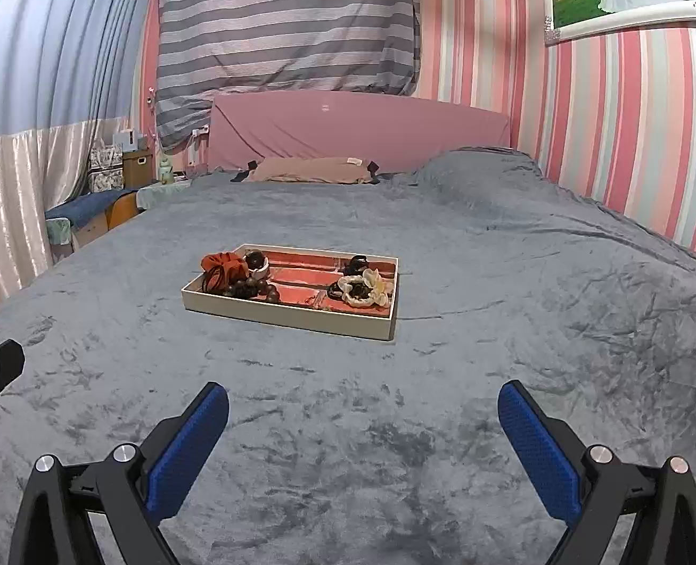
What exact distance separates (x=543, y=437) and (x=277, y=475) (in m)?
0.244

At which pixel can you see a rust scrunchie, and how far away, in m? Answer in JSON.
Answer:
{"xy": [222, 269], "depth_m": 0.526}

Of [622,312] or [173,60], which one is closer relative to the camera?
[622,312]

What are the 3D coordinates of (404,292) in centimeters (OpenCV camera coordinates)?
(10.3, 1.8, 59.1)

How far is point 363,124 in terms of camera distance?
189.8 centimetres

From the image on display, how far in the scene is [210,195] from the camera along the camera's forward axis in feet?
4.261

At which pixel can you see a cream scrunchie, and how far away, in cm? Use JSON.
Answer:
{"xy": [364, 288], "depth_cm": 54.5}

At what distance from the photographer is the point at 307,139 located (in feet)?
6.300

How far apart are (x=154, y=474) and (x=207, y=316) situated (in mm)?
451

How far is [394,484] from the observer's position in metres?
0.248

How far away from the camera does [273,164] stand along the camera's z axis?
5.990 feet

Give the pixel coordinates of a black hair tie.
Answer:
[359,262]

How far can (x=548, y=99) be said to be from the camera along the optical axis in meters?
1.436

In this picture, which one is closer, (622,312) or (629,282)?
(622,312)

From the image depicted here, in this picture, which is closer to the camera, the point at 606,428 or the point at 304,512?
the point at 304,512

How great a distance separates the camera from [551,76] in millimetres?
1363

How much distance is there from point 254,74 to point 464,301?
2.009m

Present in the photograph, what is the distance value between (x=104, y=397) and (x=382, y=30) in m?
2.239

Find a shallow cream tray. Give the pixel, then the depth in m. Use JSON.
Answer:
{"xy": [275, 312], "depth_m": 0.459}

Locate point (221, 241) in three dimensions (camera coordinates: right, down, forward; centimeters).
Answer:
(-32.4, -10.5, 79.7)

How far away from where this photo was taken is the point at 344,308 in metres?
0.521
